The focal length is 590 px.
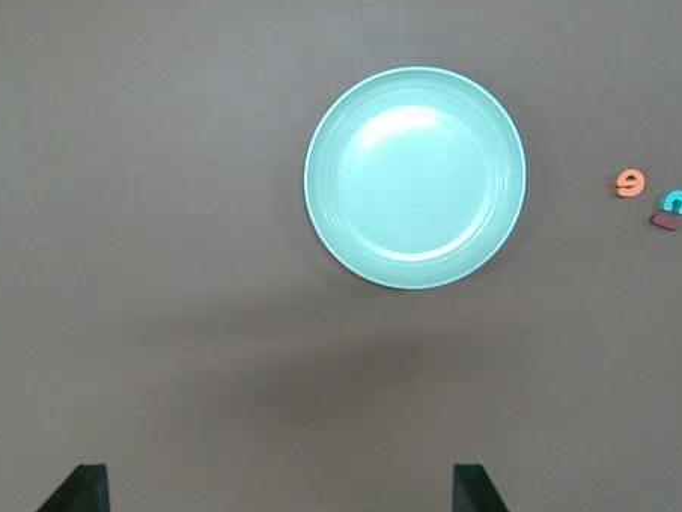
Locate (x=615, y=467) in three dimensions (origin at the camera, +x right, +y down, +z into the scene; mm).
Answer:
(277, 215, 597)

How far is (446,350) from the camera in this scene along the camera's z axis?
1.881ft

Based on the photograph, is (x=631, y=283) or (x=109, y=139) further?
(x=631, y=283)

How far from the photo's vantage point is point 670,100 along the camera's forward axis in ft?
1.786

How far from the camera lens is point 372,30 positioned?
52.6cm

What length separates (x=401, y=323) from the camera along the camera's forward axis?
22.35 inches

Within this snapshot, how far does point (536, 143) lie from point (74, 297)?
18.20 inches

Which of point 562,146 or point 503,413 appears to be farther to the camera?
point 503,413

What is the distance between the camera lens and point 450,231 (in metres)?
0.550

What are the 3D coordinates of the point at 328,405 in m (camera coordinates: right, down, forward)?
(-0.012, 0.148, 0.578)

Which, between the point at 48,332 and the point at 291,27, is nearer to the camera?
the point at 291,27

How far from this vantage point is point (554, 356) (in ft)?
1.896

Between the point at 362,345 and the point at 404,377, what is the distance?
2.08 inches

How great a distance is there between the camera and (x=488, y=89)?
538mm

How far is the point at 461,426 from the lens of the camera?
586mm

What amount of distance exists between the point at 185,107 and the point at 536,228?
1.137ft

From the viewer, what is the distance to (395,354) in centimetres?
57.2

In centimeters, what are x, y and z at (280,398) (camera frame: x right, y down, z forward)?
(-6.0, 14.1, 57.5)

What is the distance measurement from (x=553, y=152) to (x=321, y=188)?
0.218 m

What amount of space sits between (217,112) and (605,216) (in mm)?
377

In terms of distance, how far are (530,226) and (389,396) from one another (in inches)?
8.41
